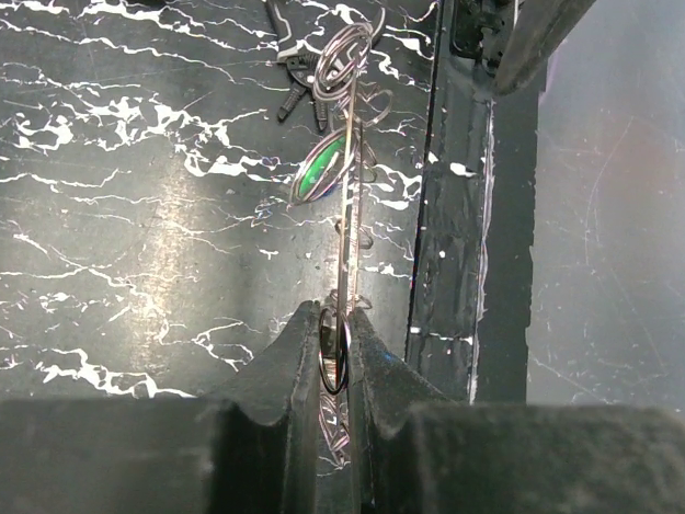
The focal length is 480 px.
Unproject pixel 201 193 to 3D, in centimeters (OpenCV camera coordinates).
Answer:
(-12.1, -5.4, 40.5)

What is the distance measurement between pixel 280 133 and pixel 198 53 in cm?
10.5

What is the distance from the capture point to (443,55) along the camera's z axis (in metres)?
0.50

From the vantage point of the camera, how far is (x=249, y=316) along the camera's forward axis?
1.287 ft

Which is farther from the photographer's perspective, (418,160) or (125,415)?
(418,160)

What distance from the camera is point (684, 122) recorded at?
1.837 feet

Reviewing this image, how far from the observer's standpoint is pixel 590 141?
1.701ft

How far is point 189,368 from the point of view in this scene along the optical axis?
1.222 ft

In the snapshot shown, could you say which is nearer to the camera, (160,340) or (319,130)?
(160,340)

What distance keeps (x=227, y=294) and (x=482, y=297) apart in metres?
0.23

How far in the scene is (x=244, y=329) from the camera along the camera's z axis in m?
0.39

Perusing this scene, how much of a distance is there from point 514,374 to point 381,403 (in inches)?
15.90

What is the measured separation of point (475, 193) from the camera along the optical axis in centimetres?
47.2

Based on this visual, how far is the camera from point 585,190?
0.50 m

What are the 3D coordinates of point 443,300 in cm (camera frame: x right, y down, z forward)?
(9.3, 4.1, 43.9)

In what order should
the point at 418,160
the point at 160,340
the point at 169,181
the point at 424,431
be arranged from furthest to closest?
the point at 418,160 → the point at 169,181 → the point at 160,340 → the point at 424,431

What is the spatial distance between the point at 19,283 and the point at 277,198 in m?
0.21

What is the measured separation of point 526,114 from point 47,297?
48.3 cm

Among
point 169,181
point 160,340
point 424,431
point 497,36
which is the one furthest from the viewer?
point 497,36

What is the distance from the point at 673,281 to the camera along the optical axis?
50.5 centimetres

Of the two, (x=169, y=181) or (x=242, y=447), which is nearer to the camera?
(x=242, y=447)

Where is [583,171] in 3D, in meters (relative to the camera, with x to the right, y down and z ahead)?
(0.259, -0.092, 0.507)

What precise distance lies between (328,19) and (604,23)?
1.126 ft
